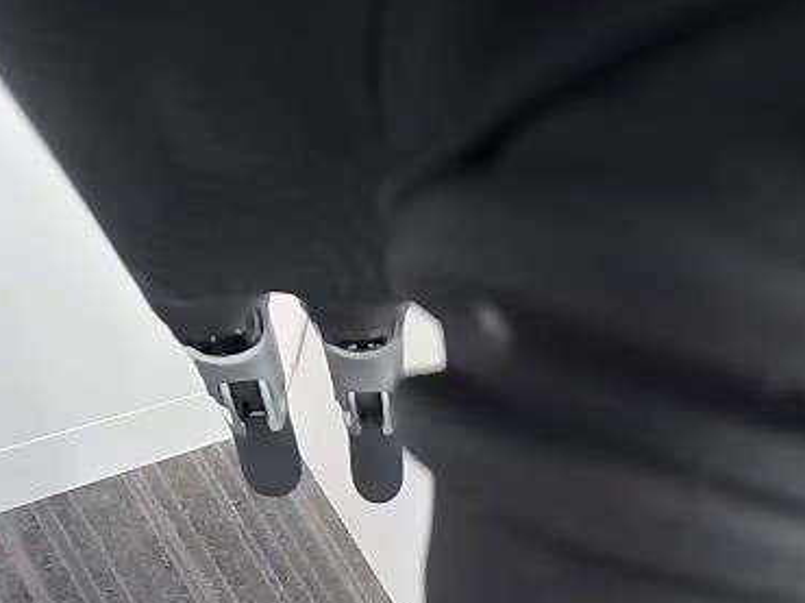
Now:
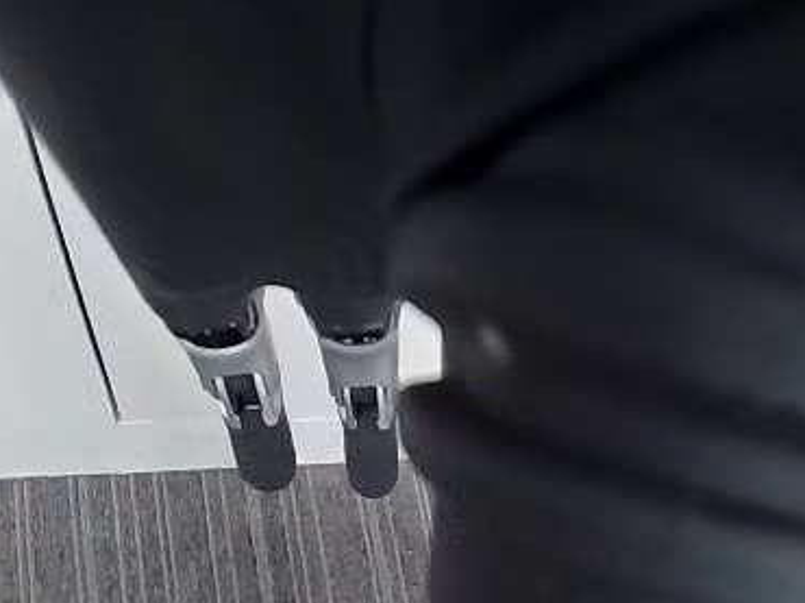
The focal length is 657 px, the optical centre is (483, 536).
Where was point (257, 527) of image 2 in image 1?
[35, 583]
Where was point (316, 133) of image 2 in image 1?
on the gripper
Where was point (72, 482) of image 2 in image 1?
out of view
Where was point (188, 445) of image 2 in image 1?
out of view
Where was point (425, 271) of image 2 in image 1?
on the gripper
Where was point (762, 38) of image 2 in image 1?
on the gripper
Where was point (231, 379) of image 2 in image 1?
on the gripper
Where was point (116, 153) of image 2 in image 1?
on the gripper
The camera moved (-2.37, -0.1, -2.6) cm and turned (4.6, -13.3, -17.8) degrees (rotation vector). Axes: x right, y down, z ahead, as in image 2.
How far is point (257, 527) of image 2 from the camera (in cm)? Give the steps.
In image 1: (35, 583)
Lens distortion: small
Without the rotation = (35, 583) rotated by (-4.6, 13.3, 17.8) degrees = (227, 525)
Parallax in x = 227 - 257 = -30 px
Pixels from centre = 227 - 483 = -256 px
Depth = (focal length * move right - pixels from centre * move ahead) / parallax = (657 * (-2.37) - (-256) * (-2.6)) / (-30) = (-1557.09 - 665.6) / (-30) = -2222.69 / (-30) = 74.1 cm
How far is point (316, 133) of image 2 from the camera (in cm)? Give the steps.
In image 1: it moves with the camera, so can't triangulate
Depth ≈ 6.0 cm
